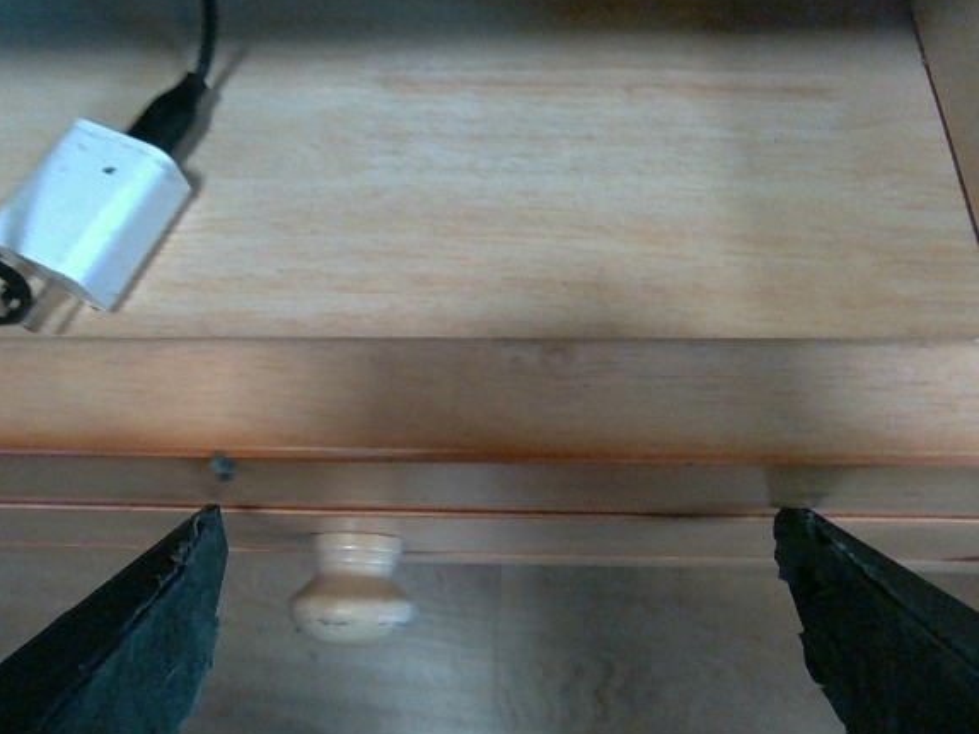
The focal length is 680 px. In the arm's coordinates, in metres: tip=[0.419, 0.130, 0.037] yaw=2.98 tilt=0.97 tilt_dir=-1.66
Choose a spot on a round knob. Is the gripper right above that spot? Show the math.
Round knob: pixel (353, 581)
Spot straight below the gripper: (487, 522)
Offset right in the picture ≈ -0.023 m
Offset up in the picture ≈ -0.007 m
Picture right, in the arm's axes = (cos(yaw), sin(yaw)) = (cos(2.98), sin(2.98)) = (-0.987, 0.161)
Picture up, in the arm's axes = (-sin(yaw), cos(yaw)) = (-0.161, -0.987)
Move = offset right * picture right + offset up * picture up = -0.023 * (-0.987, 0.161) + (-0.007) * (-0.161, -0.987) = (0.024, 0.003) m
Target = tip + move = (0.419, 0.130) + (0.024, 0.003) = (0.443, 0.133) m
Distance to move = sqrt(0.024^2 + 0.003^2) = 0.024 m
Lined up (within 0.02 m)? 0.024 >= 0.02, so no
